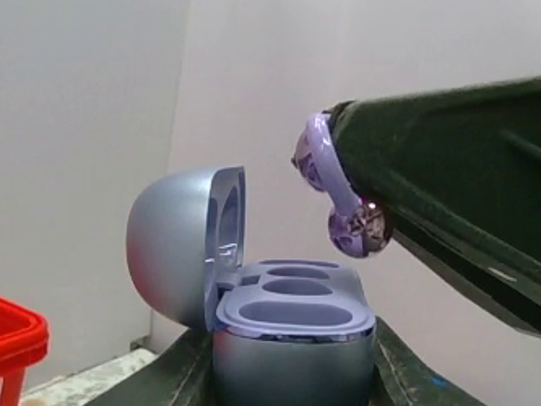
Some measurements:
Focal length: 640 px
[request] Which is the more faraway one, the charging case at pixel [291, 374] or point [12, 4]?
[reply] Point [12, 4]
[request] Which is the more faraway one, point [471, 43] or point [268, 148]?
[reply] Point [268, 148]
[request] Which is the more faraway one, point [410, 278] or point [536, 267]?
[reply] Point [410, 278]
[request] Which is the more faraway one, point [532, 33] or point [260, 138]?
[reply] Point [260, 138]
